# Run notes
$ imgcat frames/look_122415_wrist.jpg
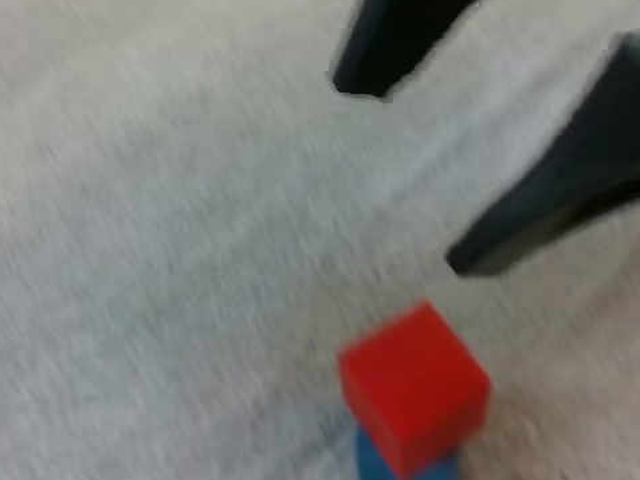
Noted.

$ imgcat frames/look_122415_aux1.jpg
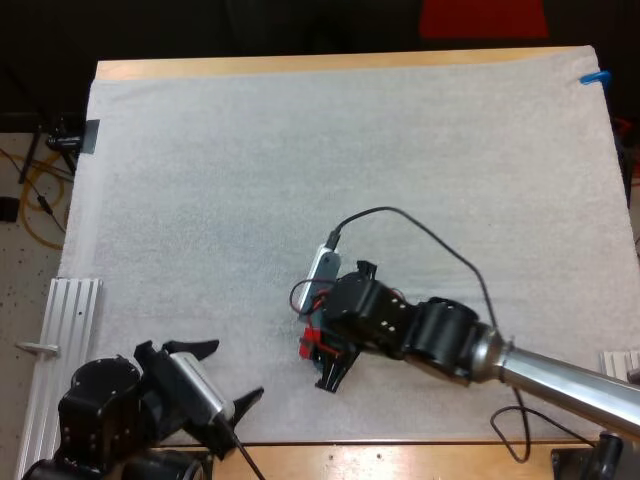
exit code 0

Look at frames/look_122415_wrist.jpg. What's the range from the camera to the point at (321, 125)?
~42.3 cm

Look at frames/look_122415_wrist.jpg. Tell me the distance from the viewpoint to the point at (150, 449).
~32.6 cm

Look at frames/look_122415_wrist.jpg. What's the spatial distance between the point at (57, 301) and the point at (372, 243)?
~14.4 cm

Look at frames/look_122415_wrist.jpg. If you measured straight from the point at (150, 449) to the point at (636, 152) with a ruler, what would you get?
~23.1 cm

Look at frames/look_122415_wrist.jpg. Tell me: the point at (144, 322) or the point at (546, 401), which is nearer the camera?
the point at (546, 401)

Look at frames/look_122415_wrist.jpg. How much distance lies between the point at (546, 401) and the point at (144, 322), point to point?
~17.6 cm

